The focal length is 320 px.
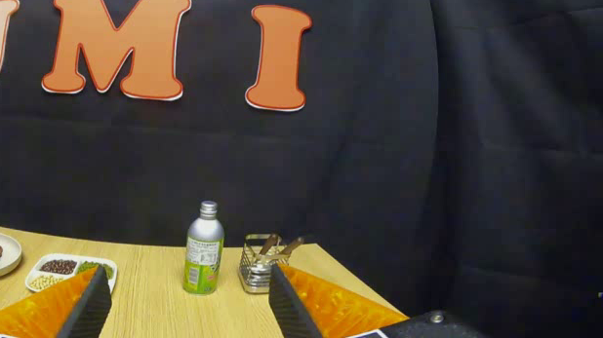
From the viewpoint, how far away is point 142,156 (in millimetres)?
721

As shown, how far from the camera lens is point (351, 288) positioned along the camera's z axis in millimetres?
640

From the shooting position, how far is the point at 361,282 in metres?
0.673

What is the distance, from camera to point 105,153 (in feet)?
2.258

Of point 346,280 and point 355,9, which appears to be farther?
point 355,9

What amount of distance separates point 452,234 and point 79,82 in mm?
1106

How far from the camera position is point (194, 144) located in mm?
757

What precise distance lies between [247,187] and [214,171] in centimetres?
9.9

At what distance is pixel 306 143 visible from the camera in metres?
0.848

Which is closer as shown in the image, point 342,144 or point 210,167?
point 210,167

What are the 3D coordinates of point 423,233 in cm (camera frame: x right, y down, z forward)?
(40.4, 23.2, 95.2)

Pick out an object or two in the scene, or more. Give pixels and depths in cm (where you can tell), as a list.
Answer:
- wooden table [152,332]: 39.8 cm
- small wire basket [261,264]
- small divided white dish [64,272]

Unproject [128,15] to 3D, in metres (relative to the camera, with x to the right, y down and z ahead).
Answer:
(-0.403, -0.446, 0.622)

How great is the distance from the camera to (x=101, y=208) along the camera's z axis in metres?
0.712

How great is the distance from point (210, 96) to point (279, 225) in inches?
17.23

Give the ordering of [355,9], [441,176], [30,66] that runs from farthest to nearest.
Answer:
[441,176]
[355,9]
[30,66]

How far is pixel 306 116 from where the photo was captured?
32.71 inches

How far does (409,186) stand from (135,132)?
78.8 centimetres
